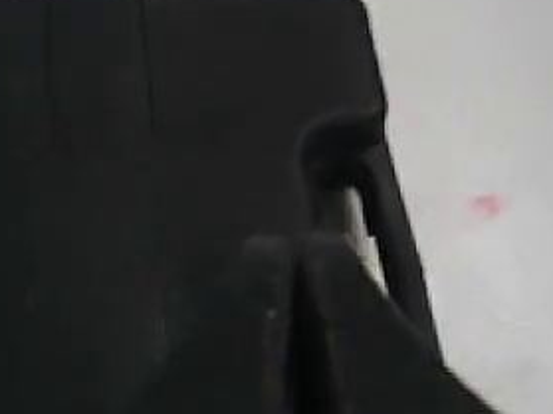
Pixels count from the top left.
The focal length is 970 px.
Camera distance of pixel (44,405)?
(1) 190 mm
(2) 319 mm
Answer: 2
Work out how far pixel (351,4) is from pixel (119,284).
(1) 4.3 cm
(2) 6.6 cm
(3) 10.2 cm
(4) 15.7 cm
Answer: 4
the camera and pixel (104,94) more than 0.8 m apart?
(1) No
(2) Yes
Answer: 1
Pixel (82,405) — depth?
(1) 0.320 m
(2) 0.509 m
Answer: 1
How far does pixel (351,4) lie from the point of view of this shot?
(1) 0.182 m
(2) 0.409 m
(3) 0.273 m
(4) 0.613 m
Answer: 2
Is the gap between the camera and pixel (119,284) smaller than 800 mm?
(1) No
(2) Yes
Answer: 2
